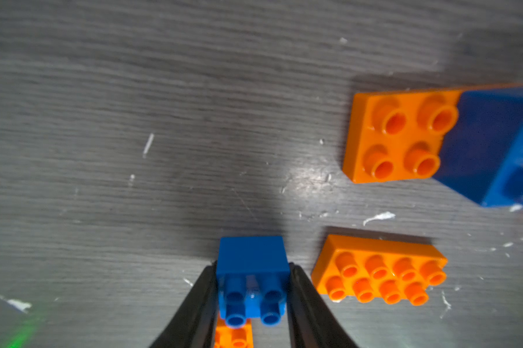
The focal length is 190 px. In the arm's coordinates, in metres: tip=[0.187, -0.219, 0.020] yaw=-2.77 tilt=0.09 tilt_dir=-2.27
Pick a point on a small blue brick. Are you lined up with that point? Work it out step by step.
Small blue brick: at (252, 262)
Spot straight below the gripper: (247, 278)
Gap right in the picture ≈ 0.001 m
Gap up in the picture ≈ 0.018 m
Picture right, in the arm's axes = (cos(yaw), sin(yaw)) = (cos(-2.77), sin(-2.77)) = (-0.932, -0.363)
Picture up, in the arm's axes = (-sin(yaw), cos(yaw)) = (0.363, -0.932)
Move = gap right × picture right + gap up × picture up = 0.001 × (-0.932, -0.363) + 0.018 × (0.363, -0.932) = (0.006, -0.017) m
New position = tip + move = (0.187, -0.219) + (0.006, -0.017) = (0.193, -0.236) m
Distance to move = √(0.006² + (-0.017)²) = 0.018 m
Lined up (within 0.02 m)? 0.018 < 0.02, so yes
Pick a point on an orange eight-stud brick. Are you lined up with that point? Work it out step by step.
Orange eight-stud brick: at (378, 271)
Spot straight below the gripper: (247, 278)
Gap right in the picture ≈ 0.065 m
Gap up in the picture ≈ 0.002 m
Picture right, in the arm's axes = (cos(yaw), sin(yaw)) = (cos(-2.77), sin(-2.77)) = (-0.932, -0.363)
Picture up, in the arm's axes = (-sin(yaw), cos(yaw)) = (0.363, -0.932)
Move = gap right × picture right + gap up × picture up = 0.065 × (-0.932, -0.363) + 0.002 × (0.363, -0.932) = (-0.060, -0.025) m
New position = tip + move = (0.187, -0.219) + (-0.060, -0.025) = (0.127, -0.244) m
Distance to move = √((-0.060)² + (-0.025)²) = 0.065 m
Lined up (within 0.02 m)? 0.065 ≥ 0.02, so no
